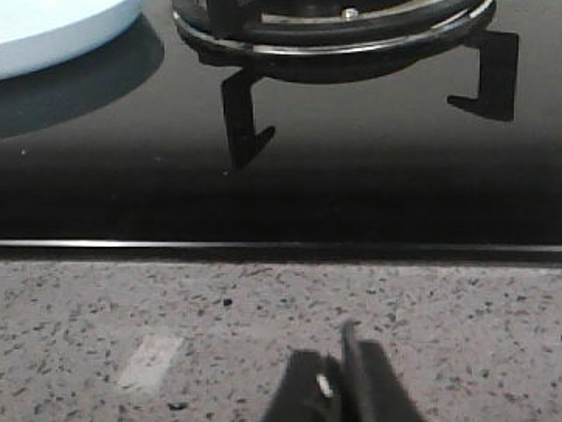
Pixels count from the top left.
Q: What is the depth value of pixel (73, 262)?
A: 24.4 centimeters
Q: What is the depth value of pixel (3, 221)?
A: 25.9 centimeters
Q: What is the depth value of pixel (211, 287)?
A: 22.6 centimeters
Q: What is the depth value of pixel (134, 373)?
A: 20.0 centimeters
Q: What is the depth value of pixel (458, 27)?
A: 36.6 centimeters
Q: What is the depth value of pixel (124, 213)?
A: 25.7 centimeters
